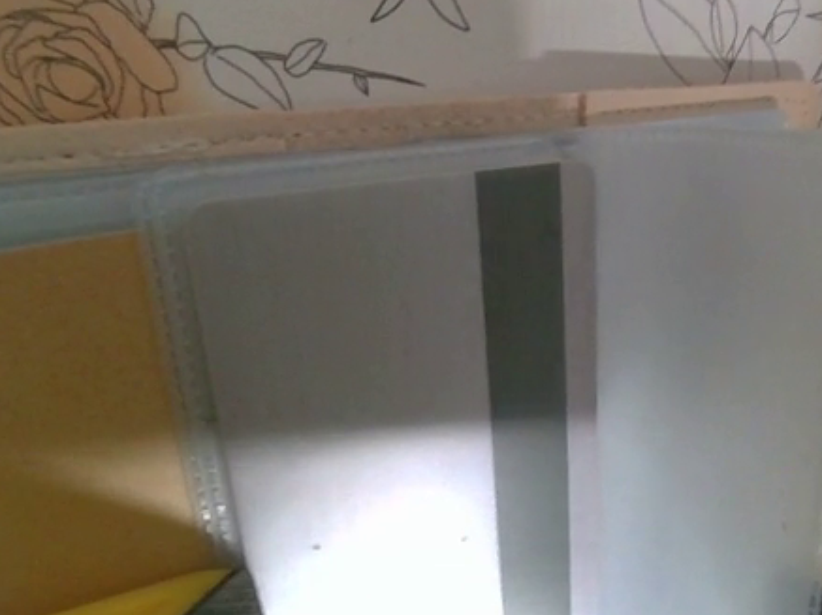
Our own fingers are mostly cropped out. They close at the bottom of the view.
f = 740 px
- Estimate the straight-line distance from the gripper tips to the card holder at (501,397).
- About 1.2 inches.
